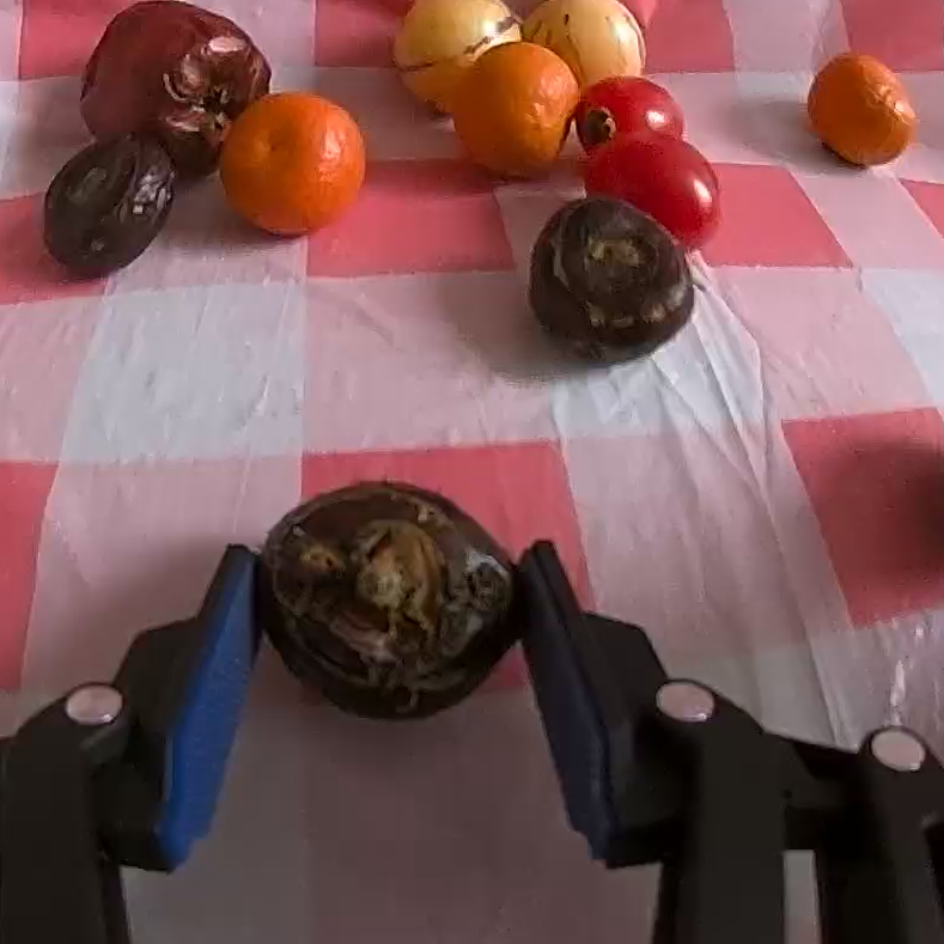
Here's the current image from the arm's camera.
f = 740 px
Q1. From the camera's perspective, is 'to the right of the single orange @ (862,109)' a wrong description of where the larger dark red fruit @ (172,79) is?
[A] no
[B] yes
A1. B

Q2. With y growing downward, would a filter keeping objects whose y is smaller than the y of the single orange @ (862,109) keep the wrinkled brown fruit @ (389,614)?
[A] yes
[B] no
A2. B

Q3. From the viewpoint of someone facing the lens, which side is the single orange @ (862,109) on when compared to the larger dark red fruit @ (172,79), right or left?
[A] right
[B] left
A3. B

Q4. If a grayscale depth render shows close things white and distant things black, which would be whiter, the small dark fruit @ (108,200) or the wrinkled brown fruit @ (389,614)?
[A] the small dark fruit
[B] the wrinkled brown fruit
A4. B

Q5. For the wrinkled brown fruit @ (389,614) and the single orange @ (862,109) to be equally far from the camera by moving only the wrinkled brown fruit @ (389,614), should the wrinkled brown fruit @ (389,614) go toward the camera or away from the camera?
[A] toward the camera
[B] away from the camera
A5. B

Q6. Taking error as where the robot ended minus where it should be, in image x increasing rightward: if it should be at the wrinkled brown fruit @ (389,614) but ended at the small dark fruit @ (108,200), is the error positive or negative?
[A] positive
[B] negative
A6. B

